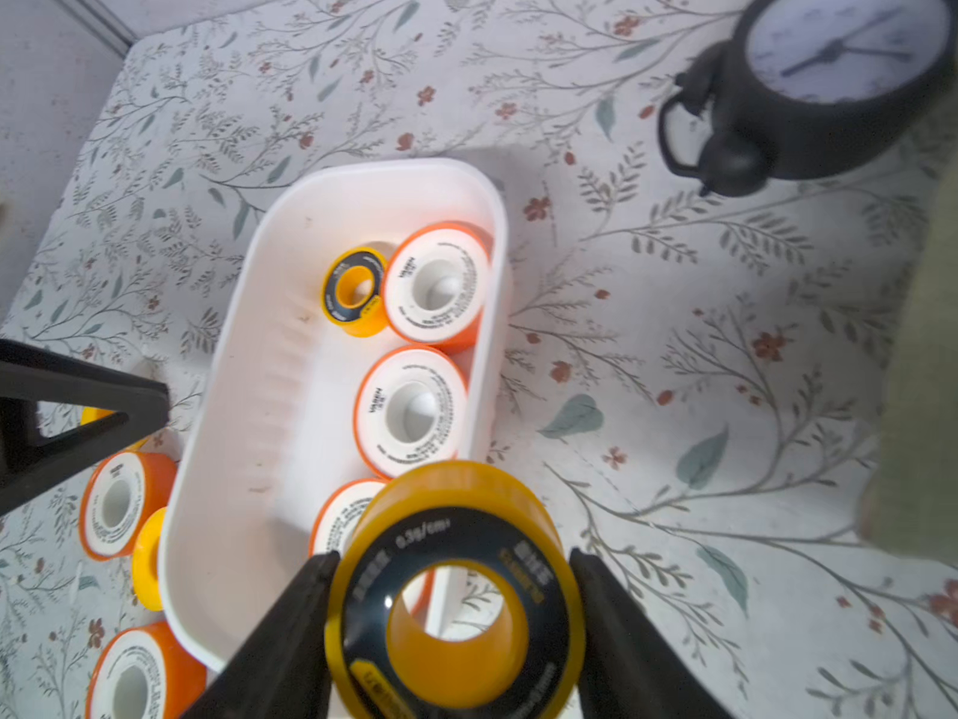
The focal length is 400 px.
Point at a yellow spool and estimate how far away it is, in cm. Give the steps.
Pixel: (455, 512)
Endpoints: (331, 589), (577, 589)
Apparent span = 577 - 331 = 246 px
True span ≈ 4.7 cm
Depth = focal length * true span / apparent span = 400 * 4.7 / 246 = 7.6 cm
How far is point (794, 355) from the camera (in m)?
0.19
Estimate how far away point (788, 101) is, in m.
0.18
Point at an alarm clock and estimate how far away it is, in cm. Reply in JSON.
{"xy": [824, 76], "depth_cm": 18.8}
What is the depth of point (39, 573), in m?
0.34
